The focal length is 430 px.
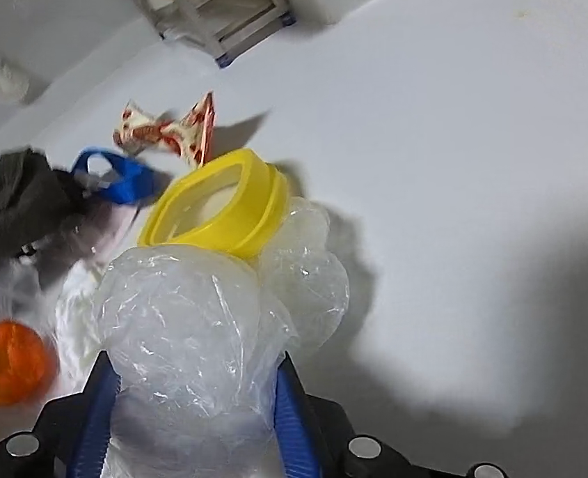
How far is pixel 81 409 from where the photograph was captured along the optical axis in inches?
3.14

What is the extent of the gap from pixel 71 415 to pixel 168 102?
0.31 metres

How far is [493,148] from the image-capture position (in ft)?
0.57

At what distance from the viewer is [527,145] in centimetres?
16.7

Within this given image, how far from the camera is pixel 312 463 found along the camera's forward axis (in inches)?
2.95

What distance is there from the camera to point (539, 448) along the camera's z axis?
0.10 m

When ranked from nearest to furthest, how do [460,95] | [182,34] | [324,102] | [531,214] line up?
[531,214]
[460,95]
[324,102]
[182,34]

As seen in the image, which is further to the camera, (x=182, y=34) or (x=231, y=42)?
(x=182, y=34)

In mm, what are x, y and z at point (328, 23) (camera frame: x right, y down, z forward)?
(35, -168, 308)

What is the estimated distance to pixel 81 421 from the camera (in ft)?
0.25

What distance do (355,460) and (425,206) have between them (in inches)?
4.61

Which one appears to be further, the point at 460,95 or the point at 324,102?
the point at 324,102

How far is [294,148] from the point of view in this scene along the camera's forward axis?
227 millimetres

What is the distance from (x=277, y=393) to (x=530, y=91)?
18.8cm

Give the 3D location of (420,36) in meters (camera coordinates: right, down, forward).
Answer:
(0.089, -0.131, 0.252)

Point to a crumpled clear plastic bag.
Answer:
[191,350]

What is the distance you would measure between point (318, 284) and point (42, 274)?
199 mm

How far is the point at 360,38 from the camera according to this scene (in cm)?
27.8
